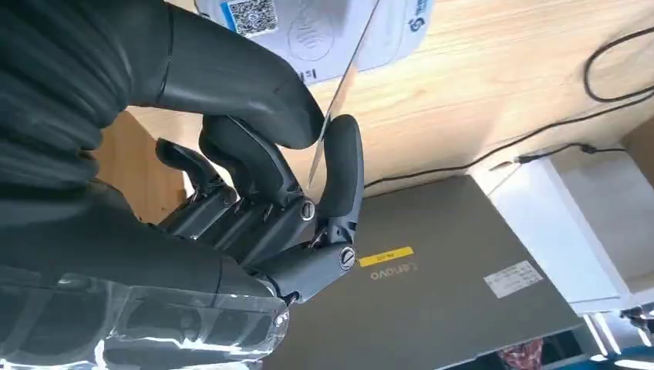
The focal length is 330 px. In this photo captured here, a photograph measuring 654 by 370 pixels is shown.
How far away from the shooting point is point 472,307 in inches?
15.44

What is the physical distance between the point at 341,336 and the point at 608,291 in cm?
39.9

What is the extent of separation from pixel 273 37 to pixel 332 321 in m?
0.324

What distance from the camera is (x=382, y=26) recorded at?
0.195 meters

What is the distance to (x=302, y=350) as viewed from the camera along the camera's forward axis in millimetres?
377

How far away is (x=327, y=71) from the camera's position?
0.706 ft

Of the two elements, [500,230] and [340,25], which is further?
[500,230]

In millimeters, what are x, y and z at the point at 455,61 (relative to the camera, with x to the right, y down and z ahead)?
(110, -108, 285)

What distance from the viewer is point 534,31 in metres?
0.275

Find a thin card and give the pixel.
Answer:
(340, 101)

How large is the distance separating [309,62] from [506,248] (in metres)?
0.377

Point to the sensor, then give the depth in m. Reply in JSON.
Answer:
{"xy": [324, 31], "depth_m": 0.190}

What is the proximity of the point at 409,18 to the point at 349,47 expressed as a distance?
0.038 meters

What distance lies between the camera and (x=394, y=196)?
1.720 ft

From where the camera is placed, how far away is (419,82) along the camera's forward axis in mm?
299

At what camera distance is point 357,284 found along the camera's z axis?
0.427m

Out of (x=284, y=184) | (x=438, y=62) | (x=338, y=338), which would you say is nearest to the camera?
(x=284, y=184)

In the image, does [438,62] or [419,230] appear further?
[419,230]

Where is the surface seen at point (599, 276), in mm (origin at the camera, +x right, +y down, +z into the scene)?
(399, 131, 484)
